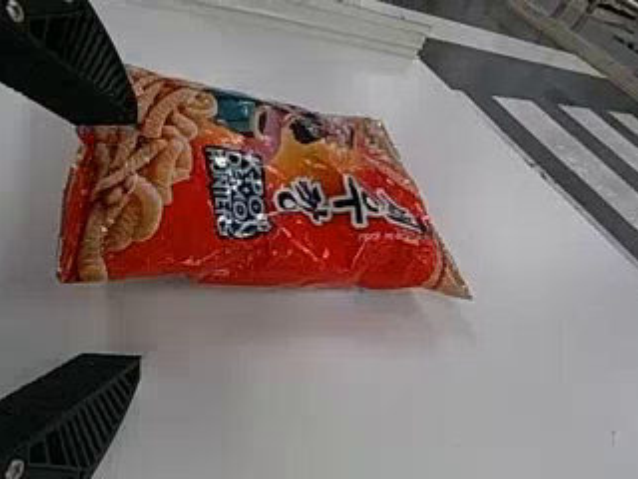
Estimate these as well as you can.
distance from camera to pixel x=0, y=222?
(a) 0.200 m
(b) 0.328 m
(a)
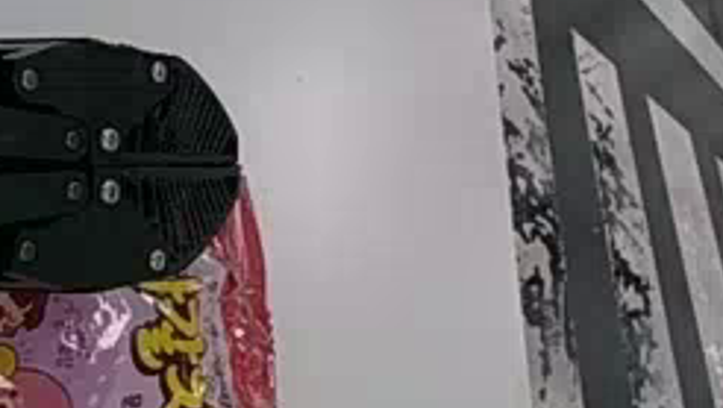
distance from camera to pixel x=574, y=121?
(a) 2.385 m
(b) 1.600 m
(a)
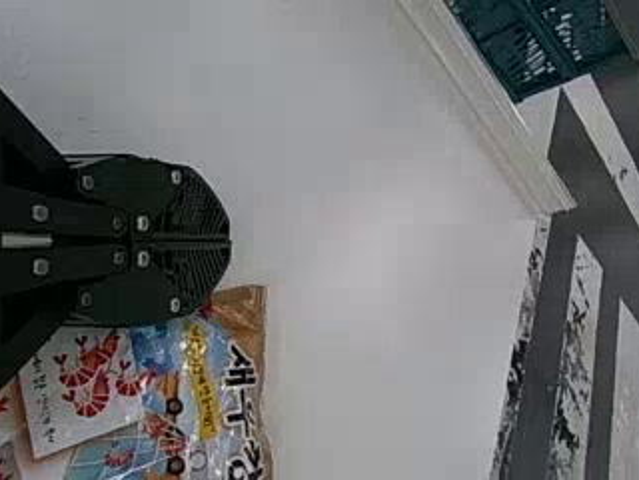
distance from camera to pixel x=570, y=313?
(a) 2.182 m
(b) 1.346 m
(a)
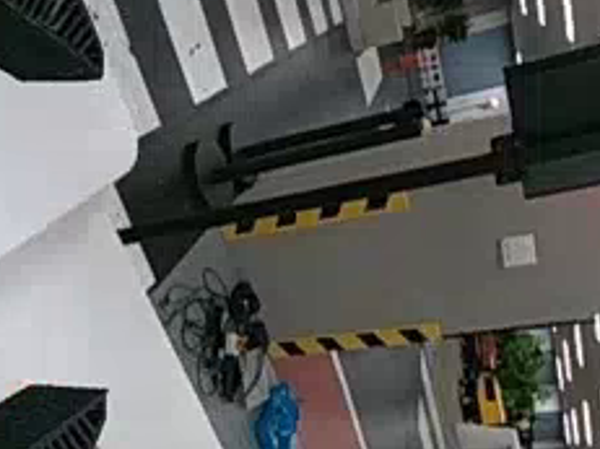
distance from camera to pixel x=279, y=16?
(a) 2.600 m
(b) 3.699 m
(b)
